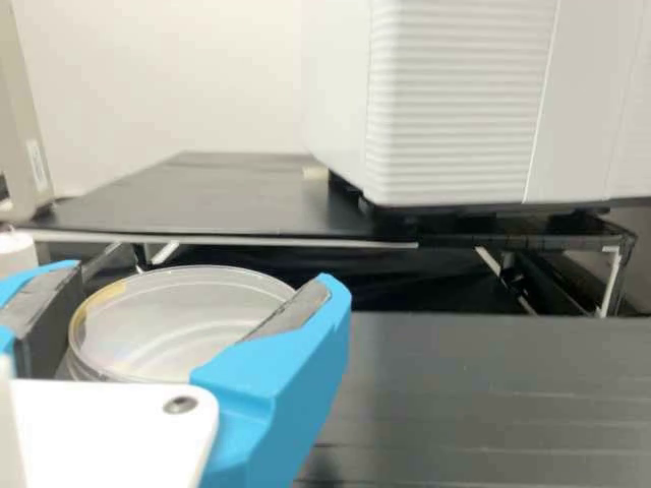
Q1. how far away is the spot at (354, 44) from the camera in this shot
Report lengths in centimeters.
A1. 38.4

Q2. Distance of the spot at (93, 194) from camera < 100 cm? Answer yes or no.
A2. Yes

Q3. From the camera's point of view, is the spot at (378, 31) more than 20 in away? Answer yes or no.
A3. No

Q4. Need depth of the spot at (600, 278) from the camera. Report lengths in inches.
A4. 17.5

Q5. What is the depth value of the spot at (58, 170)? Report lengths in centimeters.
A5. 126.9

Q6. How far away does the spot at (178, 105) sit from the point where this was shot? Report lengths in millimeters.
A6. 1182

